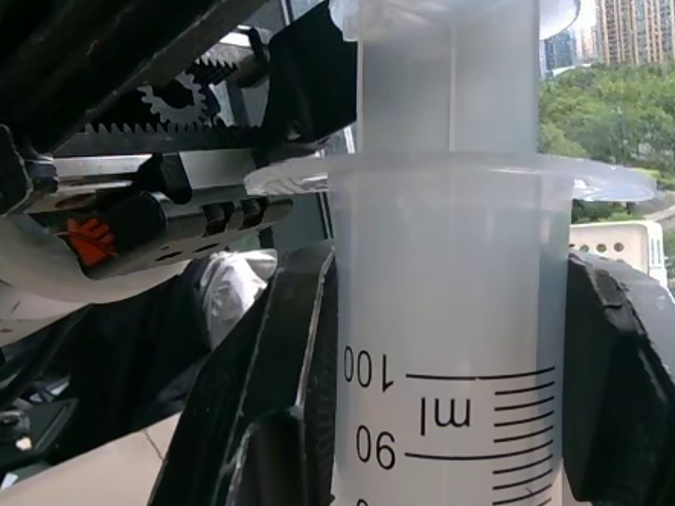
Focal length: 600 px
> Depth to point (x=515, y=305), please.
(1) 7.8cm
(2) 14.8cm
1
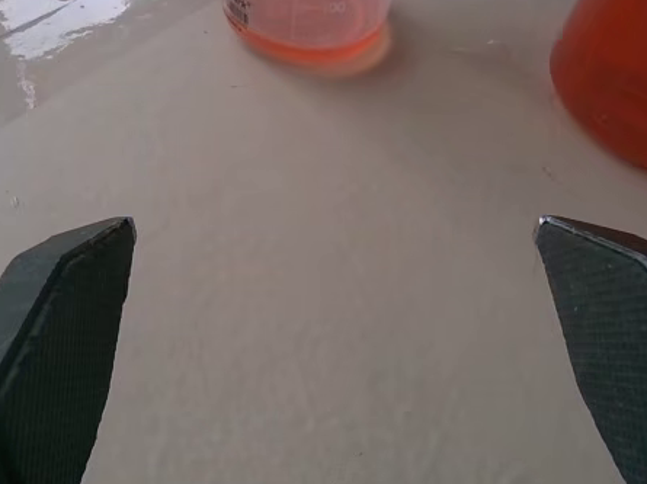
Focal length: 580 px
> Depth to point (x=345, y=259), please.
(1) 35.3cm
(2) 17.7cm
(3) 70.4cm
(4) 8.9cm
2
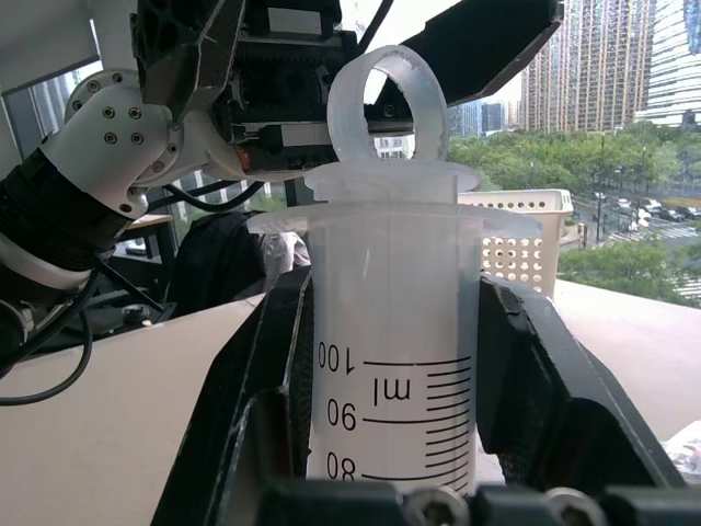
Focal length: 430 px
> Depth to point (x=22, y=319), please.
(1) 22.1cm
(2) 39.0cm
1
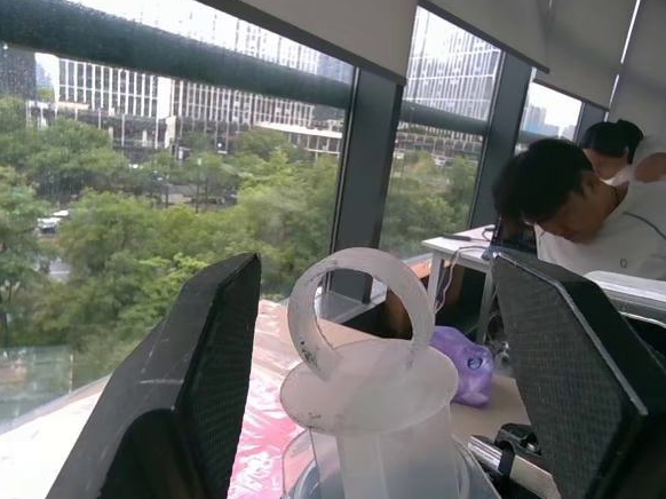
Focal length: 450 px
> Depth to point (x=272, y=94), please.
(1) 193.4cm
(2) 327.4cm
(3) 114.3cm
3
